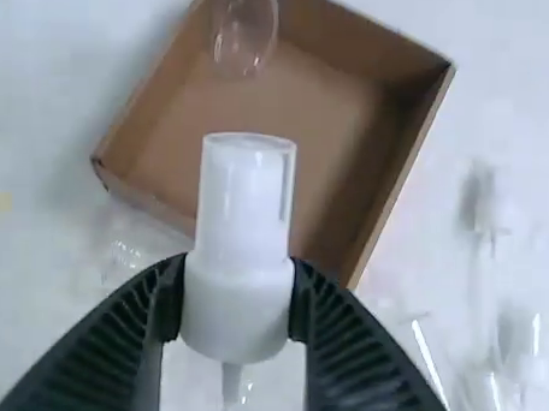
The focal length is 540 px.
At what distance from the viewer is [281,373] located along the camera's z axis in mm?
315

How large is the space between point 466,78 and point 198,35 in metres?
0.198

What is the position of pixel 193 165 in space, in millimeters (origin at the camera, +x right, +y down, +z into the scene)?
(-53, -27, 355)

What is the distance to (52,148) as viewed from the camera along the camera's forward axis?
355mm

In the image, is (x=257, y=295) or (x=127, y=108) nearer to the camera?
(x=257, y=295)

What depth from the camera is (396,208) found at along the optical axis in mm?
364

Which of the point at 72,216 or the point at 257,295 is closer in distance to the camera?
the point at 257,295

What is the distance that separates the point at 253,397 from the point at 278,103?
0.195m

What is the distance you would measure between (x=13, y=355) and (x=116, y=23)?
9.39 inches

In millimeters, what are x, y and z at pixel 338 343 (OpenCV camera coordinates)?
(12, 26, 104)

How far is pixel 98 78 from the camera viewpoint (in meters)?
0.376

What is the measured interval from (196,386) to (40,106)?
0.214 m

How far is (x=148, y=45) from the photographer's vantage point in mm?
390

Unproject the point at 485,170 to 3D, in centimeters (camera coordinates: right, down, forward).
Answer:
(14.5, -2.4, 38.1)

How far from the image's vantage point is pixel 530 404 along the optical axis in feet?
1.053

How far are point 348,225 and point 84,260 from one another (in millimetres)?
167

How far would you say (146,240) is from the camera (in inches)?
13.30

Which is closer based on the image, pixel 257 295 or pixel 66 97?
pixel 257 295

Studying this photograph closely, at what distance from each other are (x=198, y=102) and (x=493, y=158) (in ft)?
0.683

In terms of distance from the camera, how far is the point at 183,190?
0.348 m

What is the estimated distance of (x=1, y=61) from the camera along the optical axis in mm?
374
